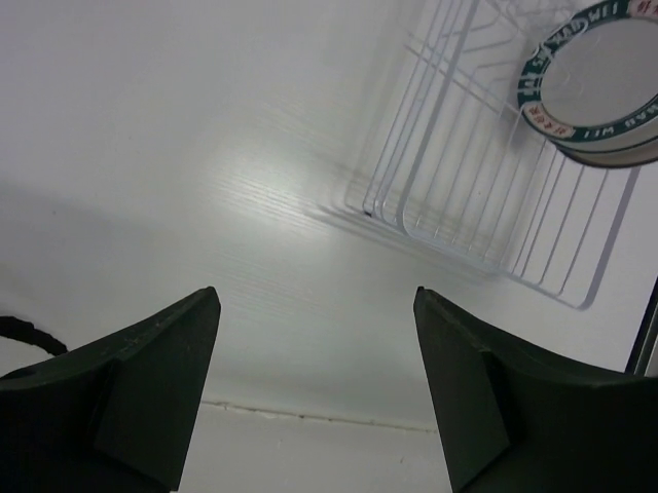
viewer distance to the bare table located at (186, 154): 364 millimetres
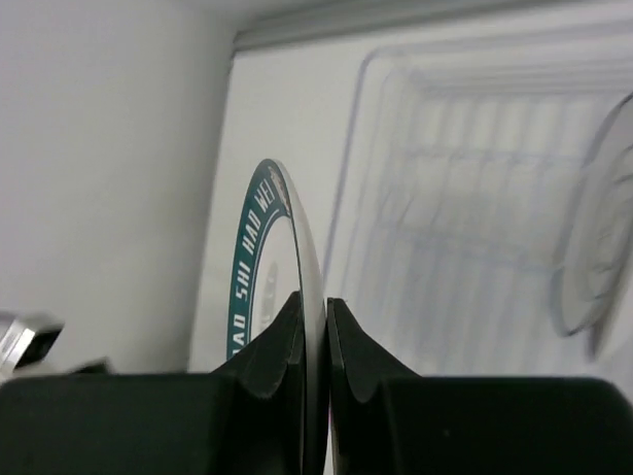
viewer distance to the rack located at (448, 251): 468 millimetres
